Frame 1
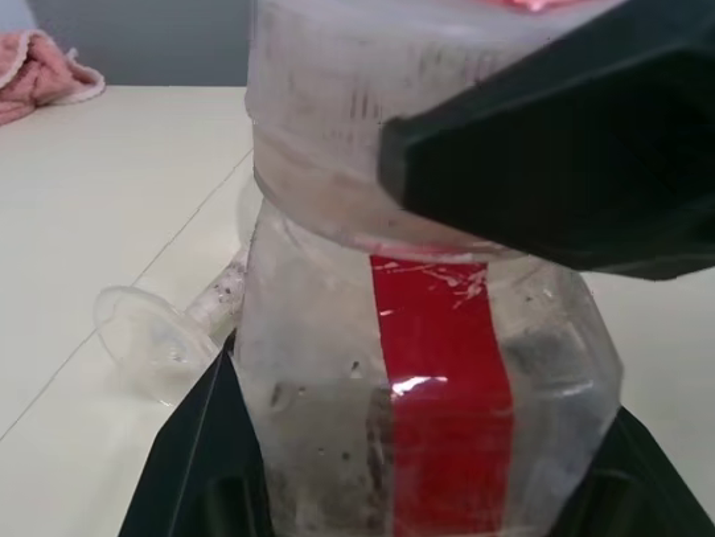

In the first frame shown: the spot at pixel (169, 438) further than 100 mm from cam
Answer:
No
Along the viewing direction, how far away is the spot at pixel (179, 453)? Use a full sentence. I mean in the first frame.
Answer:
Seen from the camera, the spot at pixel (179, 453) lies at a depth of 58 mm.
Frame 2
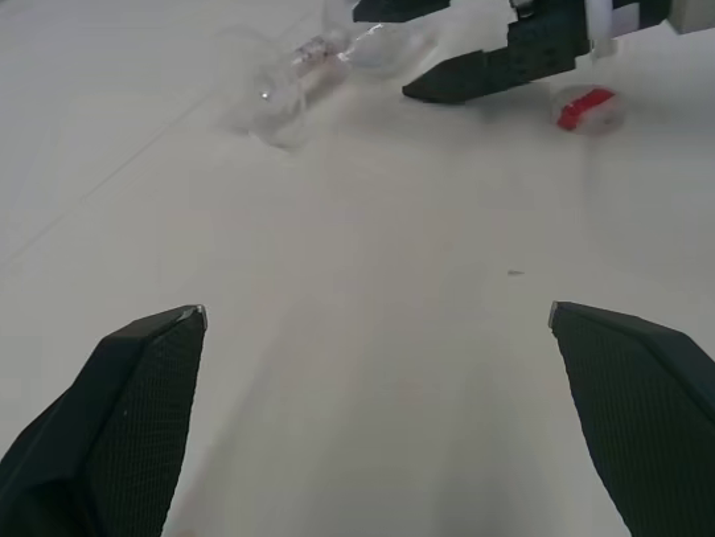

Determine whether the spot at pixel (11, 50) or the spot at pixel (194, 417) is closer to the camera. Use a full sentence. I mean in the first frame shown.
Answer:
Of the spot at pixel (11, 50) and the spot at pixel (194, 417), the one in front from the camera's view is the spot at pixel (194, 417).
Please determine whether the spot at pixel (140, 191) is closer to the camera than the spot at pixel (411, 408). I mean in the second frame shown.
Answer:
No
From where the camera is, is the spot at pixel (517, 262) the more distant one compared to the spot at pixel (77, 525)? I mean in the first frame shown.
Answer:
No
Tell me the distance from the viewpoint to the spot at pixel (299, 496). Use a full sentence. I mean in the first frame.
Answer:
From the lens, the spot at pixel (299, 496) is about 60 mm away.
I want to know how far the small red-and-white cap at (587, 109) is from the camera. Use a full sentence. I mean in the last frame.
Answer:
The depth of the small red-and-white cap at (587, 109) is 289 mm.
